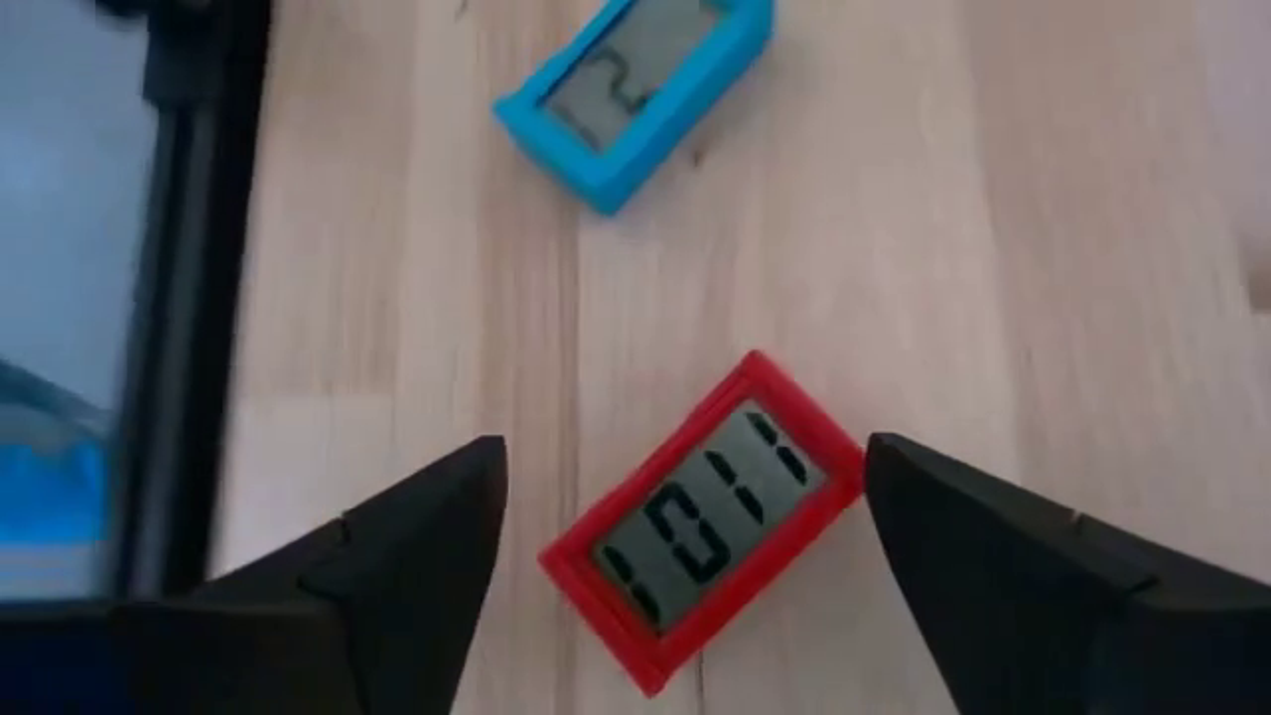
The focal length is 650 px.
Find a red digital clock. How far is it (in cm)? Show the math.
Location: (707, 511)
Opposite edges: (593, 629), (819, 408)
Apparent size = sqrt((819 - 593)^2 + (629 - 408)^2) = 316 px
Actual size ≈ 6.2 cm
Depth = focal length * actual size / apparent size = 650 * 6.2 / 316 = 12.8 cm
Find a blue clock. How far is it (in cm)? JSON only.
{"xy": [634, 90], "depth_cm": 15.1}
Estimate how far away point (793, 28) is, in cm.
15.9
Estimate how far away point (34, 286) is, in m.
0.18
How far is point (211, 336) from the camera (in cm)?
17.1
